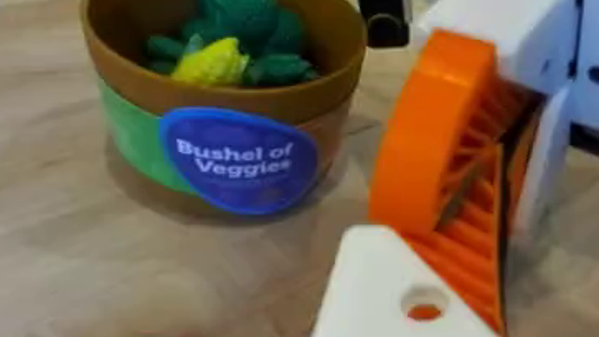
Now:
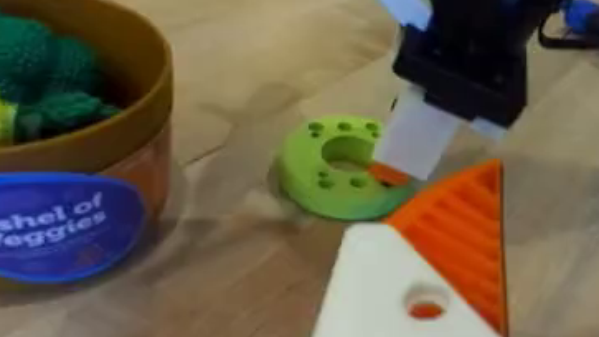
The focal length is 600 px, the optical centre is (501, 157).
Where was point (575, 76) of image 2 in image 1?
out of view
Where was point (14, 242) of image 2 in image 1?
[219, 170]
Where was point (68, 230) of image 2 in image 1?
[260, 170]
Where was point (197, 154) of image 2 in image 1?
[358, 128]
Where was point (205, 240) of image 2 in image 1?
[354, 205]
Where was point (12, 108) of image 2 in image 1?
[245, 58]
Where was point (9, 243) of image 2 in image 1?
[215, 171]
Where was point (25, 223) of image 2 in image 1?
[232, 157]
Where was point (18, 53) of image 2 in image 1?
[248, 16]
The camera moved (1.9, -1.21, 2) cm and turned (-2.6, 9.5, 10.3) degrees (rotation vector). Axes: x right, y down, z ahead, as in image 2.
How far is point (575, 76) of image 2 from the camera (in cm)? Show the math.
Same point in image 1: out of view, so can't triangulate
Depth ≈ 60.3 cm
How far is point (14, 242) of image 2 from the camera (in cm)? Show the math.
Same point in image 1: (219, 170)
Lens distortion: small
Corrected for the turn = (219, 170) rotated by (2.6, -9.5, -10.3) degrees = (93, 207)
Disparity in x = 93 - 14 = 79 px
Pixels from centre = 93 - 501 = -408 px
Depth = (focal length · move right - pixels from centre · move ahead) / disparity = (600 · 1.9 - (-408) · 2) / 79 = (1140 - (-816)) / 79 = 1956 / 79 = 24.8 cm
